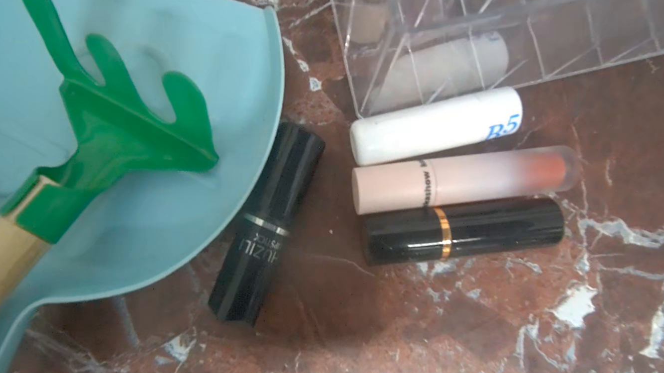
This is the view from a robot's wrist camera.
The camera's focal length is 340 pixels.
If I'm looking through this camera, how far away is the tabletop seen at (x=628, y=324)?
150 millimetres
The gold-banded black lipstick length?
81 millimetres
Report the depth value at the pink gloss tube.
134 millimetres
